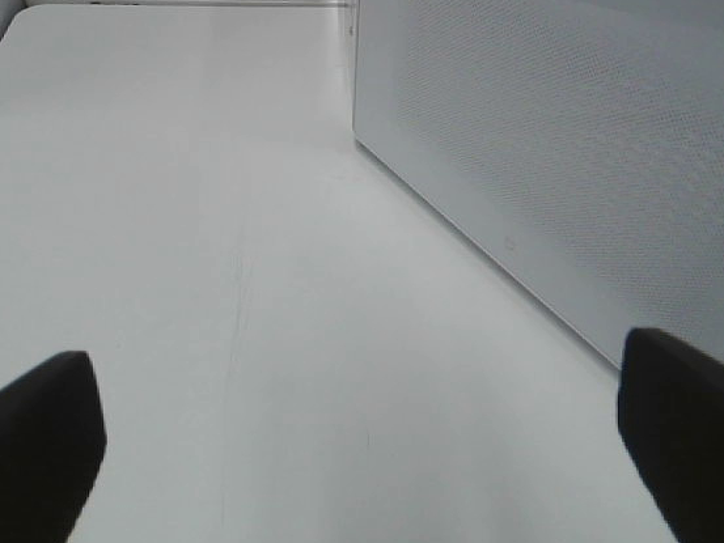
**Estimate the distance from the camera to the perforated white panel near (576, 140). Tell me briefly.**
The depth is 35.4 centimeters.

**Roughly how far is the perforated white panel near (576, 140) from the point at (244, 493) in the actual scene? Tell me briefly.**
Straight line: 26.9 centimeters.

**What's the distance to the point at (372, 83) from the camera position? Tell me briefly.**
It's roughly 48.9 centimeters from the lens.

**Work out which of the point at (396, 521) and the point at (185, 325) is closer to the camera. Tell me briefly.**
Pretty sure it's the point at (396, 521).

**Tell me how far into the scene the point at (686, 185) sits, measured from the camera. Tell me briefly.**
Approximately 31.2 centimeters.

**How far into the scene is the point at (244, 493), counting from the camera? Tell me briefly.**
I'd say 37.0 centimeters.

